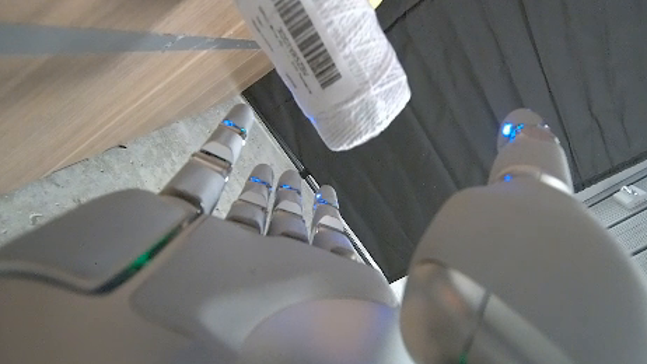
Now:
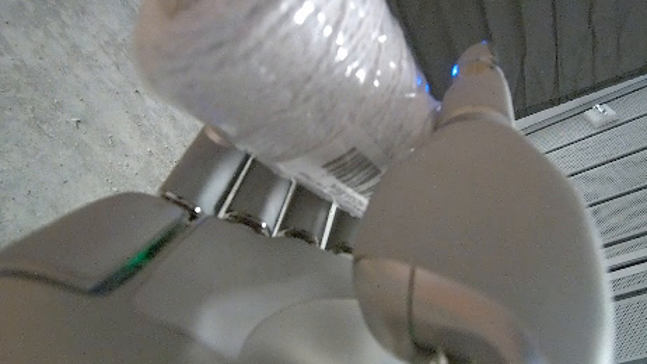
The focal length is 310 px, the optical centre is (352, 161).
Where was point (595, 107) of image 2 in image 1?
[623, 188]
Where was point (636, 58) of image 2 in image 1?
[646, 140]
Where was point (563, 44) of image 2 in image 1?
[572, 135]
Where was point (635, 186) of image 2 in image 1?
out of view
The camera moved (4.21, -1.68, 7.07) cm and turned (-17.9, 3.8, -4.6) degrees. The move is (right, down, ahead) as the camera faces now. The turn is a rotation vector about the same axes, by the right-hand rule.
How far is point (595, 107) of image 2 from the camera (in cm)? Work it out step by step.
Same point in image 1: (623, 188)
Lens distortion: small
With the camera's turn undone = (623, 188) rotated by (17.9, -3.8, 4.6) degrees = (592, 111)
Parallax in y = 111 - 107 = 4 px, too small to triangulate
Depth ≈ 186.6 cm
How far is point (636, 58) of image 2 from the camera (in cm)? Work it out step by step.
Same point in image 1: (646, 140)
Lens distortion: small, but non-square pixels can throw off triangulation
Depth ≈ 91.7 cm
